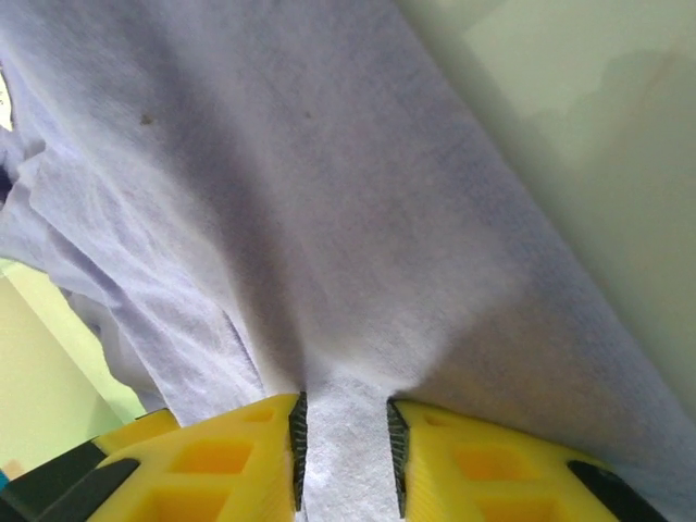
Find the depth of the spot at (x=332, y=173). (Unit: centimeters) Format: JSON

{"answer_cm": 7.8}

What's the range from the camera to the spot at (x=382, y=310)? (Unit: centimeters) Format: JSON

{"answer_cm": 8.4}

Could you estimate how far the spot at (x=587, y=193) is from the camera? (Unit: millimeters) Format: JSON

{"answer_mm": 50}

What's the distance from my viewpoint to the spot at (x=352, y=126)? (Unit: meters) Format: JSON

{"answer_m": 0.072}

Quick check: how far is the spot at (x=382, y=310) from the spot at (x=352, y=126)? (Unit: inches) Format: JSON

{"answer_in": 1.4}

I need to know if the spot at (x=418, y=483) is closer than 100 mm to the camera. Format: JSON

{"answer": true}

